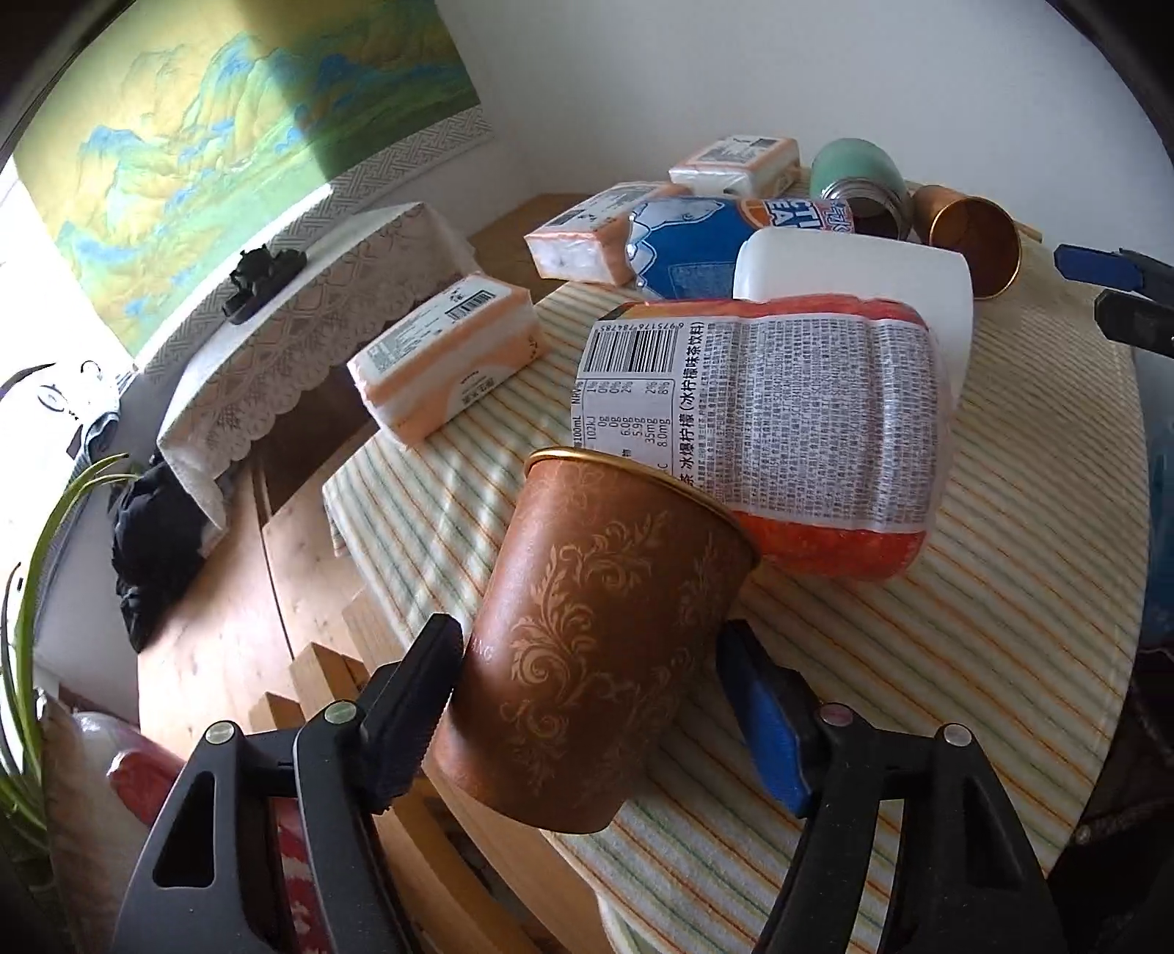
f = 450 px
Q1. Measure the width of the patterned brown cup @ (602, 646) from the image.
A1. roughly 53 millimetres

